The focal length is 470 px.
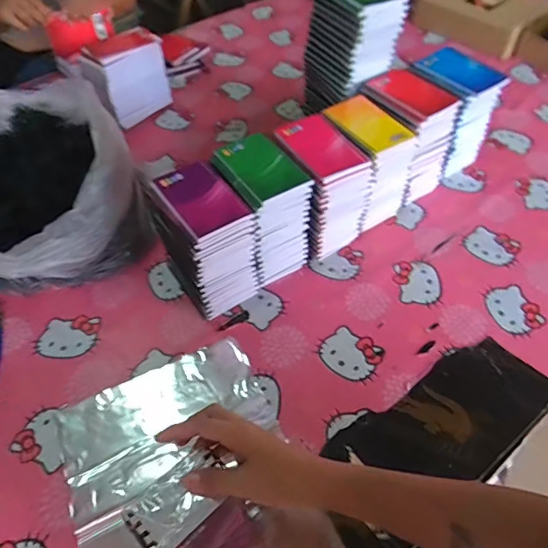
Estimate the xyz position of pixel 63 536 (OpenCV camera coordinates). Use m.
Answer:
(-0.233, 0.292, 0.517)

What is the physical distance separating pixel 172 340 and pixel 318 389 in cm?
22.0

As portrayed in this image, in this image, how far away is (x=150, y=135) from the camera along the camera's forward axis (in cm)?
100.3

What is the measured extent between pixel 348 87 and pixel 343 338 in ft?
1.411

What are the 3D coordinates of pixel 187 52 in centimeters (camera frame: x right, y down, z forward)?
(-21.7, -55.5, 117.2)

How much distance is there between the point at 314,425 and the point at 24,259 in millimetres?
455

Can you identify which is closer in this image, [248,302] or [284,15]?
[248,302]

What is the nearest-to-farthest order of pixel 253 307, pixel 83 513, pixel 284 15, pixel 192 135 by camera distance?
pixel 83 513 < pixel 253 307 < pixel 192 135 < pixel 284 15

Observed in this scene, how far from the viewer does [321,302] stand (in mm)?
714

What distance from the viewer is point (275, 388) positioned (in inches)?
24.61

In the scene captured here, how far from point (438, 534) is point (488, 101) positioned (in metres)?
0.681

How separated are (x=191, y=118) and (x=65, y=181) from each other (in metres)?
0.421

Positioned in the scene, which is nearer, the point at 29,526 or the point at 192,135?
the point at 29,526

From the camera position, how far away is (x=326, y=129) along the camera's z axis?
0.694 meters

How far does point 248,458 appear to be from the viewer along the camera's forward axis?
0.417 meters

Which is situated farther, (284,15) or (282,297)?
(284,15)

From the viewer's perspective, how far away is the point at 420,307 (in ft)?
2.326

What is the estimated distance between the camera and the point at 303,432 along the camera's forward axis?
1.939 ft

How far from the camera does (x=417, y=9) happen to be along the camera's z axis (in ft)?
4.264

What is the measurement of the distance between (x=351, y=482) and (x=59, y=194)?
55.4 centimetres

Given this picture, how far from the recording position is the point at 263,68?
1.216 m

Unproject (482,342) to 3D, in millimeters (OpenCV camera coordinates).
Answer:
(295, 97, 666)

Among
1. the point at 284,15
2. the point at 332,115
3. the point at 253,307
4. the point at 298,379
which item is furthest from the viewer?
the point at 284,15
